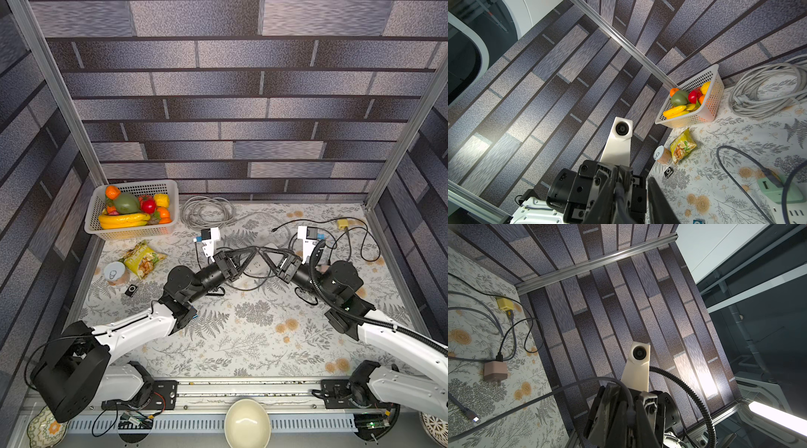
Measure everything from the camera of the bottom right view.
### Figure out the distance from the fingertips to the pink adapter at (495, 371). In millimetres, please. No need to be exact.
Around 418 millimeters

